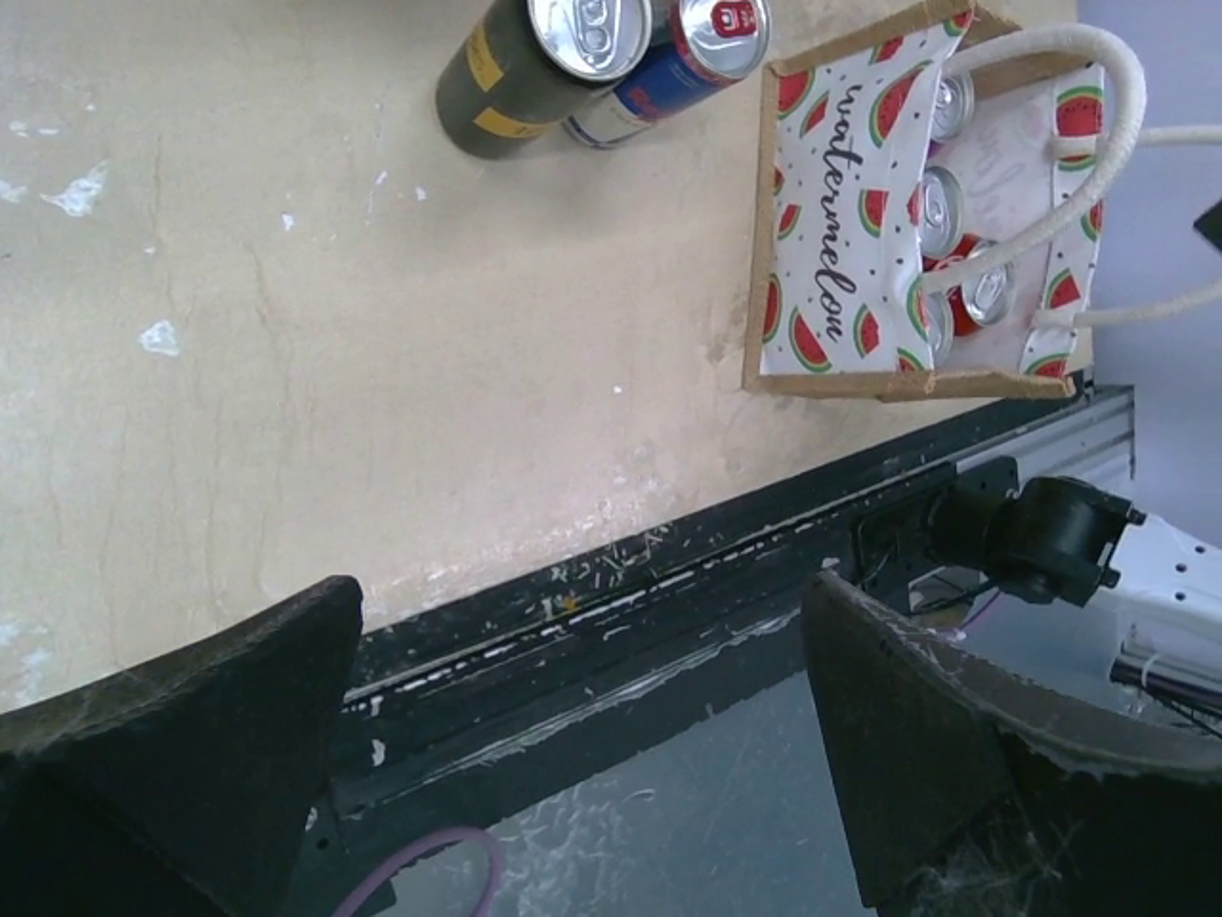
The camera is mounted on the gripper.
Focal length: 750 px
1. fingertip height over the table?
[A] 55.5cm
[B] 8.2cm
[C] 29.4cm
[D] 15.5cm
[C]
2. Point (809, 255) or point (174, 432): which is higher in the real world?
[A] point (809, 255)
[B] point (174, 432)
[A]
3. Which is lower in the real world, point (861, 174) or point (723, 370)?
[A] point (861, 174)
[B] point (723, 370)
[B]
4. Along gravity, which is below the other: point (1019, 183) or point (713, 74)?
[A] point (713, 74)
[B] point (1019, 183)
[B]
